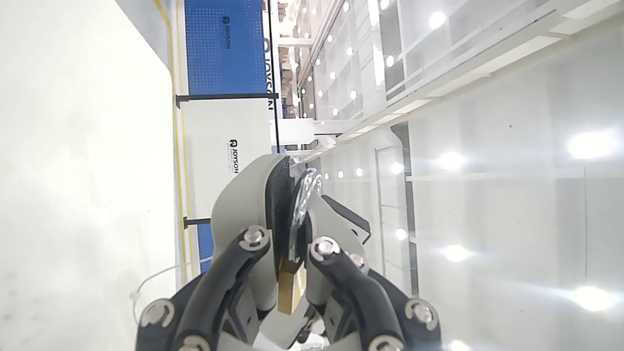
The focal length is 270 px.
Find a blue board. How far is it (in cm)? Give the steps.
Pixel: (224, 23)
Edges: (185, 35), (262, 32)
Size in pixels = √((262 - 185)² + (35 - 32)²) = 77 px
Physical size ≈ 82.9 cm
Distance from the camera = focal length · physical size / size in pixels = 270 · 82.9 / 77 = 290.7 cm
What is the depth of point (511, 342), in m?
4.829
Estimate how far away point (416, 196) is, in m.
6.757
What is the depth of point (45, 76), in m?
0.233
